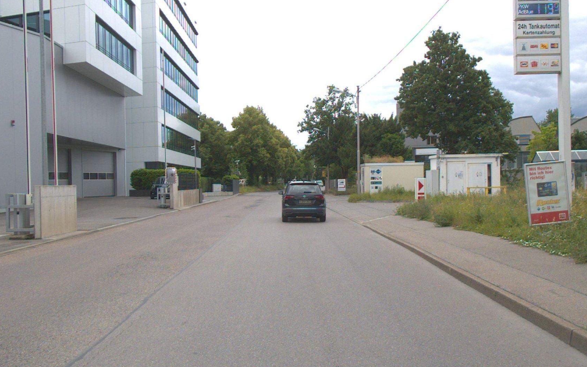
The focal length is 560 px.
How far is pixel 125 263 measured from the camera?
36.1 feet

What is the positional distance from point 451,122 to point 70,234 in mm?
39366

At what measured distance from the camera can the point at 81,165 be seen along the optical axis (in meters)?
42.7

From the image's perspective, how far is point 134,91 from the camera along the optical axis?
44502 mm

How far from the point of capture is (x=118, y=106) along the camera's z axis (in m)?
45.9

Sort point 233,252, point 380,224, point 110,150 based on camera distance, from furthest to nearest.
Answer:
point 110,150 → point 380,224 → point 233,252

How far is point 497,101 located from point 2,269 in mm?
48736

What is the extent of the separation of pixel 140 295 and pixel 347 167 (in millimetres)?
66677

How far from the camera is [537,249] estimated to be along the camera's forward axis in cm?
1062

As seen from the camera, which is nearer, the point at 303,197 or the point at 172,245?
the point at 172,245

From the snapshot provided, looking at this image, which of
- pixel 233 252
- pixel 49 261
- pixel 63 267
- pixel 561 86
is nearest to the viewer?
pixel 63 267

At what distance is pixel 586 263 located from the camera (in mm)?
8827

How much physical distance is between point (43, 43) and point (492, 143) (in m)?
39.4

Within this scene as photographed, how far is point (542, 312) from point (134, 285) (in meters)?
5.71

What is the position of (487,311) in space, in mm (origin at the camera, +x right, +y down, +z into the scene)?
(2360, 1481, 6836)

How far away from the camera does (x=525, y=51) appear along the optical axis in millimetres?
14835

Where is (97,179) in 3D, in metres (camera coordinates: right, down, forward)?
(-15.63, -0.32, 44.77)

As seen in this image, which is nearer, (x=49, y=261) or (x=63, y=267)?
(x=63, y=267)

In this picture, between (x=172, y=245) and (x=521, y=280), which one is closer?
(x=521, y=280)

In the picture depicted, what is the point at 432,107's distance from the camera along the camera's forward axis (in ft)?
165

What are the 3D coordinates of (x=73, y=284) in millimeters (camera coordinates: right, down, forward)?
(-3429, 1503, 8751)

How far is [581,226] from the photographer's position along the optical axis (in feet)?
35.2

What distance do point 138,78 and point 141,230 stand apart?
2882cm
